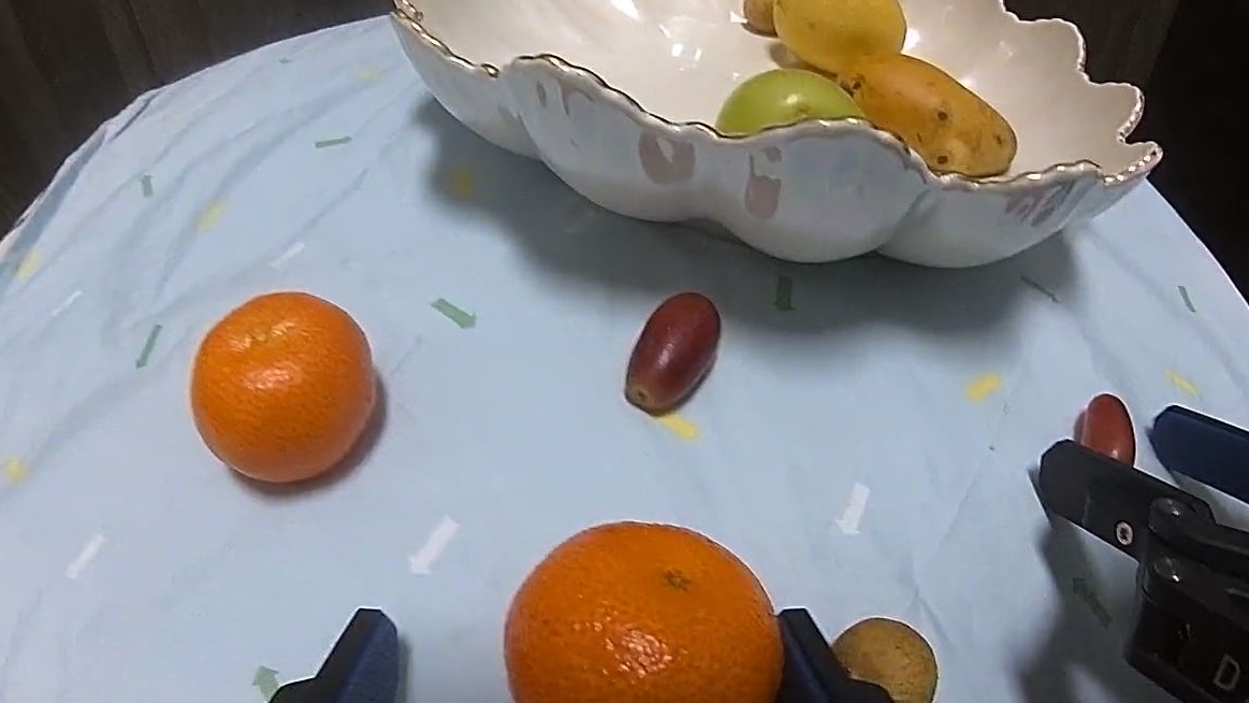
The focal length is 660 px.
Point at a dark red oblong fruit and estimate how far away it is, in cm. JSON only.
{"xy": [680, 336], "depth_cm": 15.5}
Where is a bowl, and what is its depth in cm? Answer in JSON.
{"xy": [578, 41], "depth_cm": 25.7}
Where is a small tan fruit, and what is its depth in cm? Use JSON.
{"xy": [883, 651], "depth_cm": 10.7}
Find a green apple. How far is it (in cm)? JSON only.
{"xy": [787, 94], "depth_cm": 15.5}
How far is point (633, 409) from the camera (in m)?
0.161
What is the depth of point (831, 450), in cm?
15.2
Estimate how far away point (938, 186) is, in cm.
12.0
